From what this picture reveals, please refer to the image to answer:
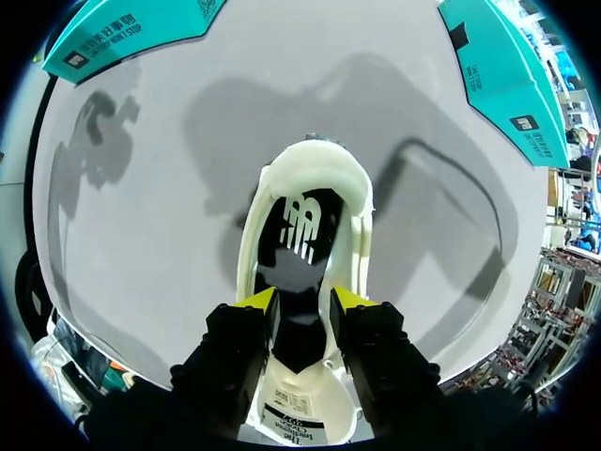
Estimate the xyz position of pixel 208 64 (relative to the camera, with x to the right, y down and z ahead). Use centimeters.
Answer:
(-11.2, -17.8, 16.2)

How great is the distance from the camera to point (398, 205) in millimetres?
205

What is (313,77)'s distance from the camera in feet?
0.583

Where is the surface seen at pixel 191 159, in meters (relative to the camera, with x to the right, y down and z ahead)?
(-0.118, -0.060, 0.177)

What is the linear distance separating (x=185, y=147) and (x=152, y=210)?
0.082 m

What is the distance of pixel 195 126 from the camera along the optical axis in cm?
17.3

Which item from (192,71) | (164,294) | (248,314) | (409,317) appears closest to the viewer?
(248,314)

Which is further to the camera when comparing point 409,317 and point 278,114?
point 409,317

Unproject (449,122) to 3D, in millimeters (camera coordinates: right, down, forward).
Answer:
(199, -130, 199)

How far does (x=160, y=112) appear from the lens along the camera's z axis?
16.3 cm

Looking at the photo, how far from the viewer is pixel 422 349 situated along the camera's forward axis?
24.9 centimetres

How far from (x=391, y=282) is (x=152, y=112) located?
35.8 centimetres

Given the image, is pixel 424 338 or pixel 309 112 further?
pixel 424 338

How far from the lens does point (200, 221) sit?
187 mm

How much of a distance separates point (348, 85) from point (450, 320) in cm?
39.7

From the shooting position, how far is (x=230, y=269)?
0.644 ft

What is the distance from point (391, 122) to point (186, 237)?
10.19 inches

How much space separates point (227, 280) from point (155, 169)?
0.493ft

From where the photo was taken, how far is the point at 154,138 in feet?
0.550

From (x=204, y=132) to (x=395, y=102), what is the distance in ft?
0.711

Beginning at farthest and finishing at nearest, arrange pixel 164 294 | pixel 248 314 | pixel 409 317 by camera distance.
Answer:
pixel 409 317, pixel 164 294, pixel 248 314

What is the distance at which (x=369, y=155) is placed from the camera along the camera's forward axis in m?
0.195

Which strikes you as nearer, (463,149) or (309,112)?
(309,112)
